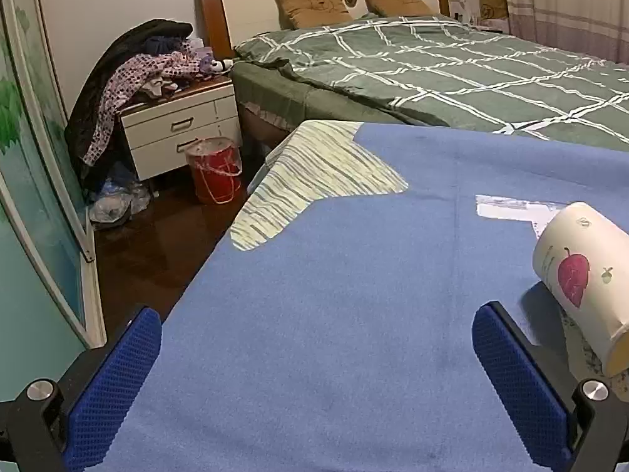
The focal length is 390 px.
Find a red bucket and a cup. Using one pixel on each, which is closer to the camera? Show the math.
Red bucket: pixel (214, 168), depth ≈ 175.2 cm
Cup: pixel (609, 286), depth ≈ 12.8 cm
Comparison: 12.8 < 175.2
Closer to the camera: cup
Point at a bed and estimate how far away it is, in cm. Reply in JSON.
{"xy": [470, 73], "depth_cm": 136.2}
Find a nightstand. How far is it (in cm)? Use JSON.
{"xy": [179, 127], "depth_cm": 175.7}
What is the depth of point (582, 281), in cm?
14.5
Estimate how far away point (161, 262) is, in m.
1.491
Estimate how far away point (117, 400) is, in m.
0.076
